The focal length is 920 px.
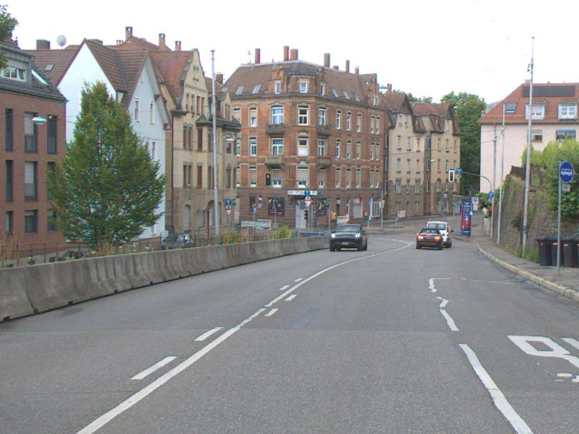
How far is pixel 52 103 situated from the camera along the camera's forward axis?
59.2 m

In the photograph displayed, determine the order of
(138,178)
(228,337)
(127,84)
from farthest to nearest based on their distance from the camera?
(127,84), (138,178), (228,337)

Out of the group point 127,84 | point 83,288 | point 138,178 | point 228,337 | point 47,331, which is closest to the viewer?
point 228,337

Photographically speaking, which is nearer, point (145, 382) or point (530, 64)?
point (145, 382)

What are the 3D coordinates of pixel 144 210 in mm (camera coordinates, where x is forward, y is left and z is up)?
(37454, 5692, 242)

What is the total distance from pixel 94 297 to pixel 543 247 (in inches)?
757

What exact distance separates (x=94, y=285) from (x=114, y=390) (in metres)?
11.9

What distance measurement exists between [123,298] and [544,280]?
1181 cm

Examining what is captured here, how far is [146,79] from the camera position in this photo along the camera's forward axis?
74198mm

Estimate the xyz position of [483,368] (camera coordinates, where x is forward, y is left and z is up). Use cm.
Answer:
(956, -204, -152)

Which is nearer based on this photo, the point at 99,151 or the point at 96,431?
the point at 96,431

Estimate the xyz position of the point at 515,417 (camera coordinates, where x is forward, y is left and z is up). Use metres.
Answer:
(6.98, -1.74, -1.48)

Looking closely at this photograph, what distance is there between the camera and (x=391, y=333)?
41.5 feet

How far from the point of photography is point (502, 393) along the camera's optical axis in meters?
8.26

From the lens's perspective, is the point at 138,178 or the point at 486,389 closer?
the point at 486,389

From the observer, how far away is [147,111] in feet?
244

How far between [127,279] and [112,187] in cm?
1382

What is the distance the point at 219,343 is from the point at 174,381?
2.87 metres

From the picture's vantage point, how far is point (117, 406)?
7.66m

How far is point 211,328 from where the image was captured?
13.6 metres

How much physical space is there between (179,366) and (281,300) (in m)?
8.37

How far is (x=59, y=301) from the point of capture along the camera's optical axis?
17.9 metres

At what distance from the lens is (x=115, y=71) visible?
71.3 meters
